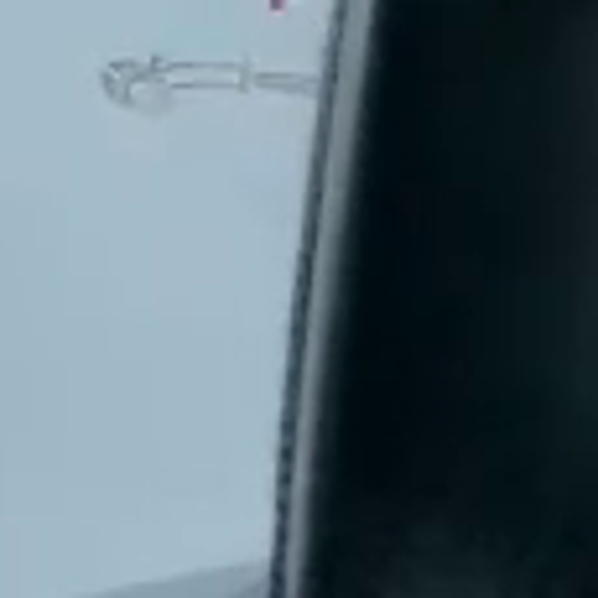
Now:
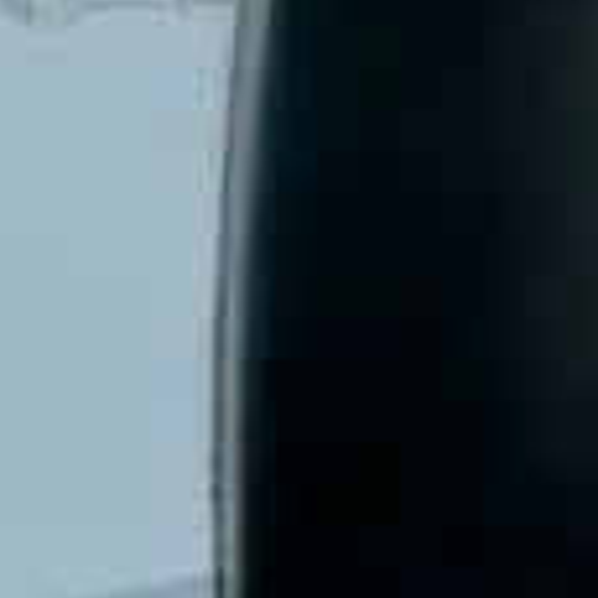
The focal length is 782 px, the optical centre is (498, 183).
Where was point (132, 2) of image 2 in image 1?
[210, 84]
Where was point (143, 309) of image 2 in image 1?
[188, 333]
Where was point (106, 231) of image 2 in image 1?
[167, 267]
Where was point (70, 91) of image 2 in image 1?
[152, 150]
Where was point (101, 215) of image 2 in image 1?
[165, 254]
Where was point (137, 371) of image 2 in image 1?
[176, 381]
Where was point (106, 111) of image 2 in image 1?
[179, 171]
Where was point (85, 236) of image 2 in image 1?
[150, 269]
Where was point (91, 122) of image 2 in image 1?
[166, 178]
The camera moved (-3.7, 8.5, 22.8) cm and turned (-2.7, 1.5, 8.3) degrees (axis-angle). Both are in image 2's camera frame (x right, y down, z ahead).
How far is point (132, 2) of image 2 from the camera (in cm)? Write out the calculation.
Match in image 1: (210, 84)
Lens distortion: too large to triangulate
Depth ~ 89.4 cm
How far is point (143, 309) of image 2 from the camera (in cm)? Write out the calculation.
Match in image 1: (188, 333)
Lens distortion: too large to triangulate
Depth ~ 82.3 cm
